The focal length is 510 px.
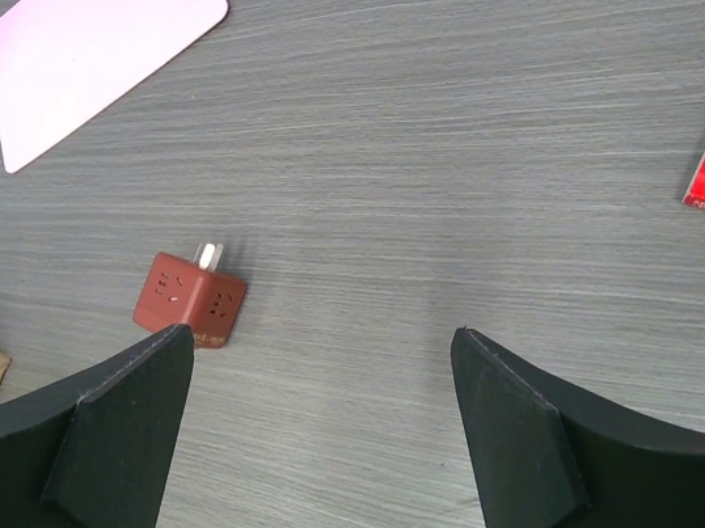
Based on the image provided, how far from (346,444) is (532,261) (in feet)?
0.580

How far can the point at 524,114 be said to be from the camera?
1.169 feet

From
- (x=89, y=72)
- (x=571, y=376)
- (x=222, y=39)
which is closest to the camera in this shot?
(x=571, y=376)

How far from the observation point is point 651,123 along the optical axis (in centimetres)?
32.7

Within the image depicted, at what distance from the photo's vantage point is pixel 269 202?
41.7 centimetres

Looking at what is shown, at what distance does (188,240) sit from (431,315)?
8.75 inches

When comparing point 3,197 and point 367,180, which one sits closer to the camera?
point 367,180

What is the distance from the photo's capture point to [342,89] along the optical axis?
1.353 ft

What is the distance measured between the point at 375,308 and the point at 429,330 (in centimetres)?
4.2

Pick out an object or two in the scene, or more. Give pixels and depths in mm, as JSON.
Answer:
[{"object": "reddish-brown box", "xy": [188, 298], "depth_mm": 359}]

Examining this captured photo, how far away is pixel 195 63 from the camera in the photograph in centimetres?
47.6

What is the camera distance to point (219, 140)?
448mm

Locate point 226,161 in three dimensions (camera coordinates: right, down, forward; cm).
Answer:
(-11.0, -8.8, 44.1)

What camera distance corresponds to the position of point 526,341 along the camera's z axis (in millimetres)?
328

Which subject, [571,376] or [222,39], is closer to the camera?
[571,376]

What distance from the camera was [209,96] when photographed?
0.462m

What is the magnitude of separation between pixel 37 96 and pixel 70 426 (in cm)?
60.4

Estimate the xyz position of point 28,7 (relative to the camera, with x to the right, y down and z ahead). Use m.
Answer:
(-0.383, -0.304, 0.590)
